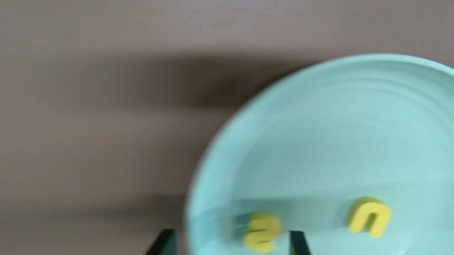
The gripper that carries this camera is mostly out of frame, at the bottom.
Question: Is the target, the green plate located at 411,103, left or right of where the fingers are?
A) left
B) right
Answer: B

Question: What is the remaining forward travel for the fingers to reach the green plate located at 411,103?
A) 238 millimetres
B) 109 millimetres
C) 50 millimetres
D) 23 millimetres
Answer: D

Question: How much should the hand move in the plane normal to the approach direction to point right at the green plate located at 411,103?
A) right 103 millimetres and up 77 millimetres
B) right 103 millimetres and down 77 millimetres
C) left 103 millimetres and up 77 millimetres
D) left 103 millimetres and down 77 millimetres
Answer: A

